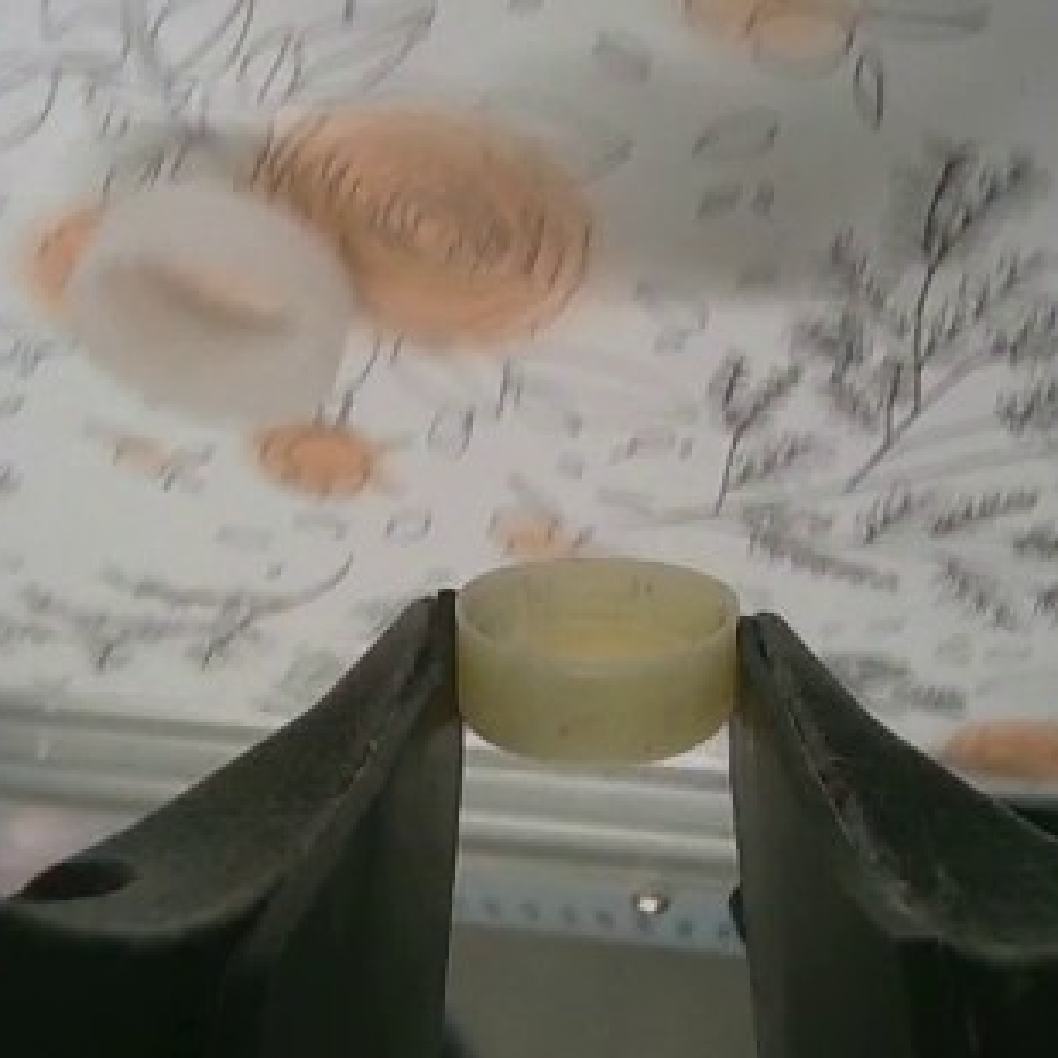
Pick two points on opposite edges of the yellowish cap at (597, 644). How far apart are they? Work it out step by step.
Actual size ≈ 2.2 cm
Endpoints: (597, 559), (597, 765)
Apparent size = 765 - 559 = 206 px
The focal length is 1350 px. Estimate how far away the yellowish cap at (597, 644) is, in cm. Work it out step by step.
Depth = focal length × actual size / apparent size = 1350 × 2.2 / 206 = 14.4 cm
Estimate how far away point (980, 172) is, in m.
0.139
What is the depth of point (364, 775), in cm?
9.5
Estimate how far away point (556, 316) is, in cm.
16.7
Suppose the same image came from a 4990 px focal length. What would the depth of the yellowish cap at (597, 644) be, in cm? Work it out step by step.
Depth = focal length × actual size / apparent size = 4990 × 2.2 / 206 = 53.3 cm
